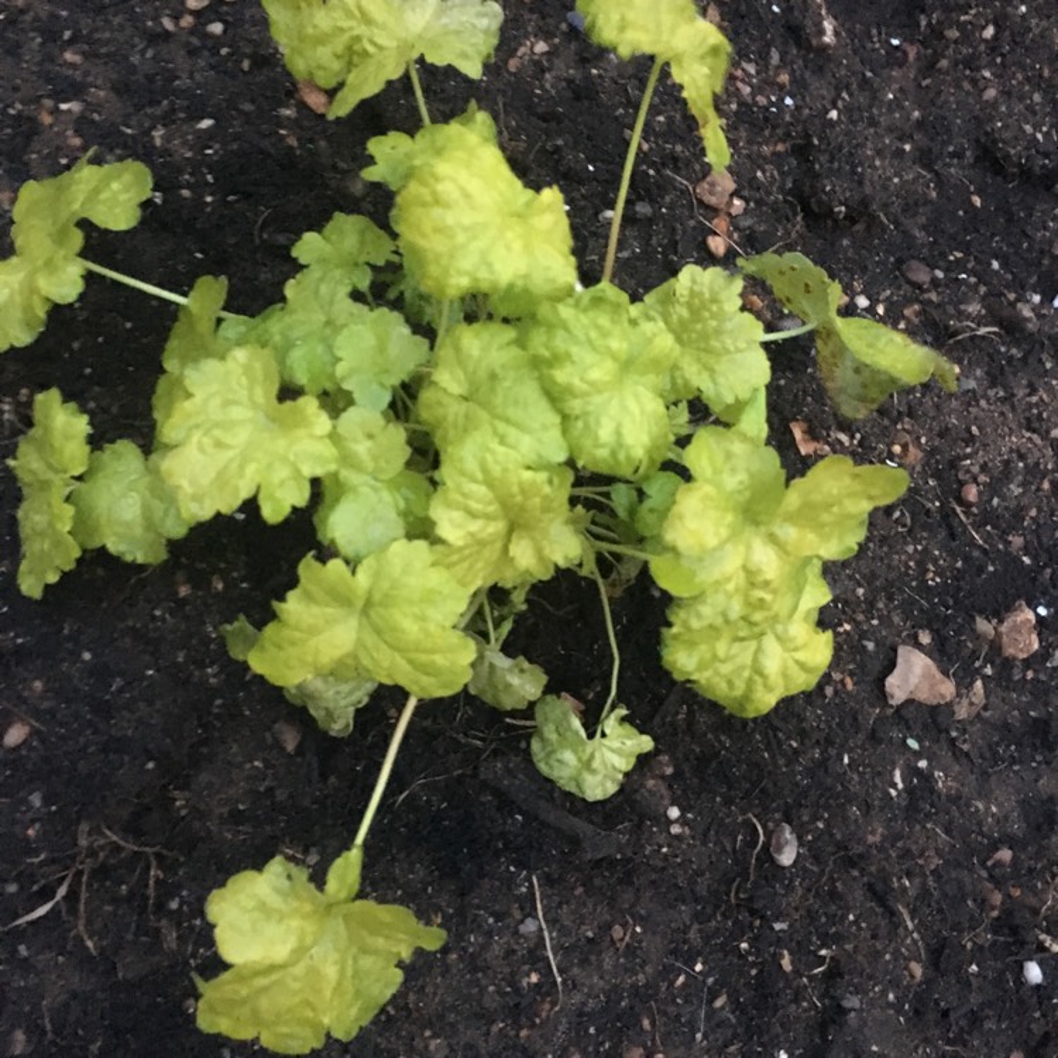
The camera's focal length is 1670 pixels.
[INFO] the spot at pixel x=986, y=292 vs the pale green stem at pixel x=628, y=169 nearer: The pale green stem at pixel x=628, y=169
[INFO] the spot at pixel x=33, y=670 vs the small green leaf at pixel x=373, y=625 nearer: The small green leaf at pixel x=373, y=625
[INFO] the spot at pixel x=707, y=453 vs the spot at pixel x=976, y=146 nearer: The spot at pixel x=707, y=453
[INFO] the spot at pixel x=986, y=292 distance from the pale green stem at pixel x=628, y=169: 232mm
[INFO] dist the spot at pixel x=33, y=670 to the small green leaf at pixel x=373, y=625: 142mm
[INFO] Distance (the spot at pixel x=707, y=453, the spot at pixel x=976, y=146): 310mm
